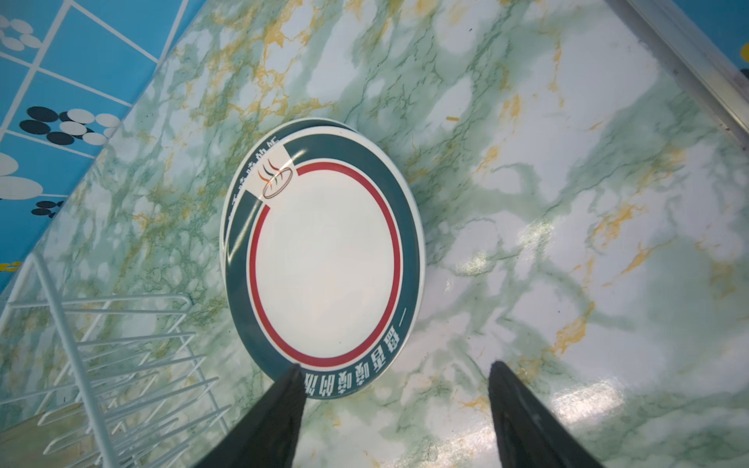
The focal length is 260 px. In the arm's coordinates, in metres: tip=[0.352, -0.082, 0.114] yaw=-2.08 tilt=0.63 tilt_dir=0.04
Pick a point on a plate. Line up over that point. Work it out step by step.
Plate: pixel (323, 234)
Going straight down, the gripper lands at: (443, 309)
Error right in the picture: about -0.096 m
Error up in the picture: about 0.053 m
Picture right, in the arm's axes = (cos(yaw), sin(yaw)) = (cos(-2.08), sin(-2.08)) = (-0.487, -0.873)
Picture up, in the arm's axes = (-sin(yaw), cos(yaw)) = (0.873, -0.487)
Move = error right * picture right + error up * picture up = -0.096 * (-0.487, -0.873) + 0.053 * (0.873, -0.487) = (0.093, 0.058) m
Goal = tip + move = (0.352, -0.082) + (0.093, 0.058) = (0.445, -0.024) m
Distance to move = sqrt(0.093^2 + 0.058^2) = 0.110 m
Already lined up (within 0.02 m)? 0.110 >= 0.02, so no
